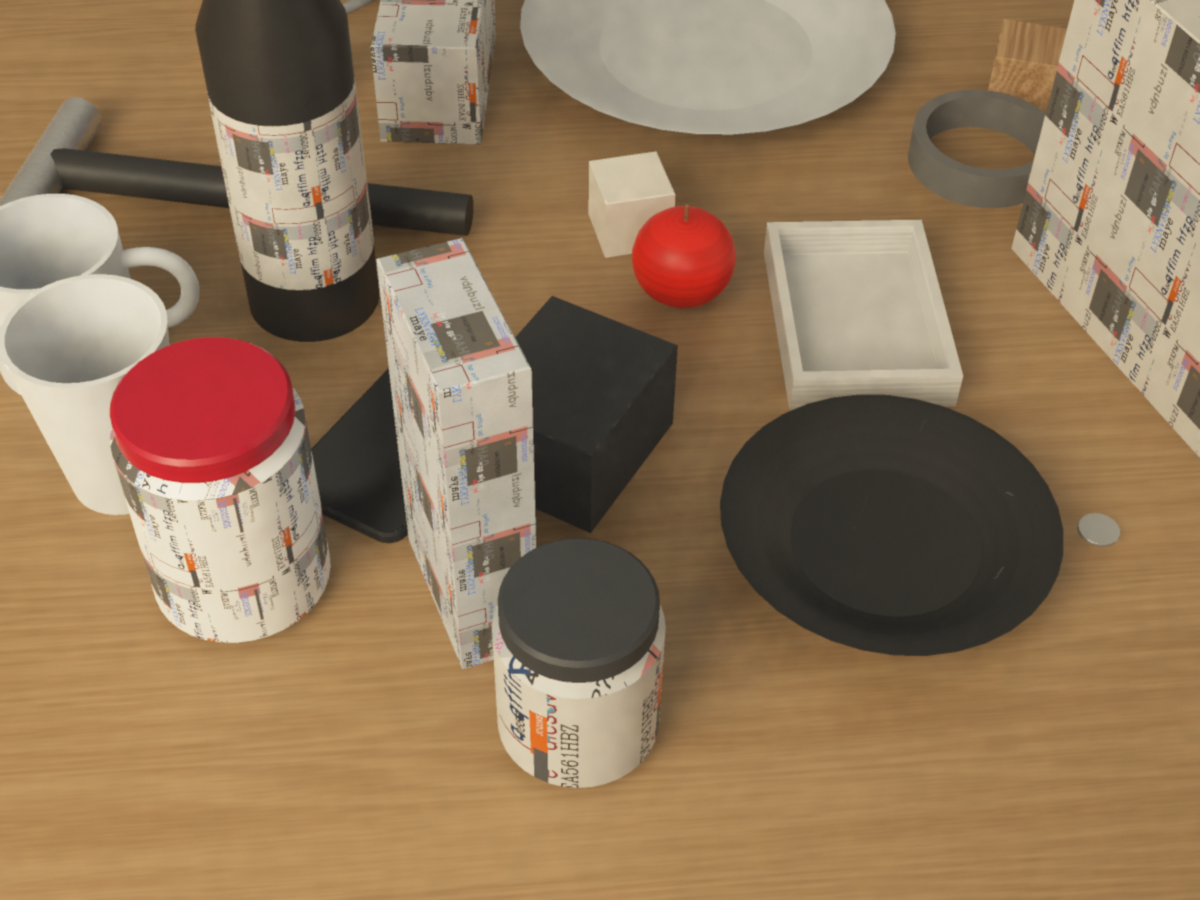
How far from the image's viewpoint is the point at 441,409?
2.163ft

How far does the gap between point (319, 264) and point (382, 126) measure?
0.19 meters

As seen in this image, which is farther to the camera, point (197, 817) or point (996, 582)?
point (996, 582)

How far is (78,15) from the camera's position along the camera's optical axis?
116.6cm

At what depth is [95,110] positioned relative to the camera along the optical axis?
105.8 cm

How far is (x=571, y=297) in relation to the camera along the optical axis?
0.97 m

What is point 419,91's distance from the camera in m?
1.04

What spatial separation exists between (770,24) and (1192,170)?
409 millimetres

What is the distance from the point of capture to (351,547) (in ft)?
2.76

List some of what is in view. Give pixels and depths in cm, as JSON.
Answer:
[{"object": "box", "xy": [459, 434], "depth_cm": 67.4}]

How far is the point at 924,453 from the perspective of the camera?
0.88m

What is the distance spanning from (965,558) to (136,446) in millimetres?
408

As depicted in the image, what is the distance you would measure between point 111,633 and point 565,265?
1.146 ft

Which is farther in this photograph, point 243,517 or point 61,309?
point 61,309

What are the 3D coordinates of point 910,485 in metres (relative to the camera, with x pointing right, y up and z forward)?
(0.163, -0.019, 0.869)

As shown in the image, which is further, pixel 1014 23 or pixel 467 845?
pixel 1014 23

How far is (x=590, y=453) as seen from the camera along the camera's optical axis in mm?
806

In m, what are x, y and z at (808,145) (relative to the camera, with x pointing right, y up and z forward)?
(0.135, 0.198, 1.073)
